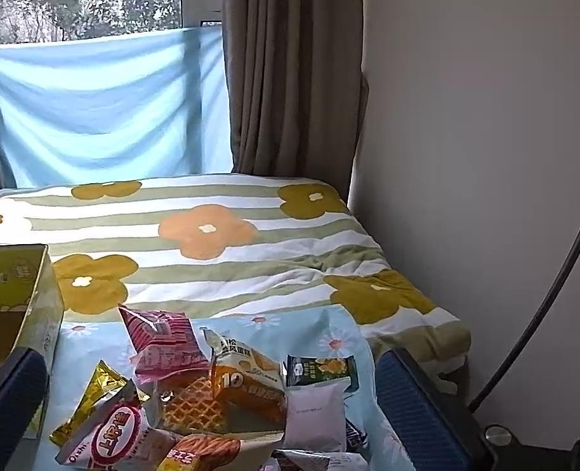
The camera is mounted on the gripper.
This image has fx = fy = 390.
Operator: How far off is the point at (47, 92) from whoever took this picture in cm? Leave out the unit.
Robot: 148
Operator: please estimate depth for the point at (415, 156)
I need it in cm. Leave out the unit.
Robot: 130
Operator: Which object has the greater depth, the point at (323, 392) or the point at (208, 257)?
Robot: point at (208, 257)
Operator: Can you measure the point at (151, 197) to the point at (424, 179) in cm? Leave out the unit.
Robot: 99
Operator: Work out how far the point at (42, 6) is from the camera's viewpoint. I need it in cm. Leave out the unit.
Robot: 133
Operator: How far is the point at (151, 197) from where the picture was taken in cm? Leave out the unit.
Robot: 140
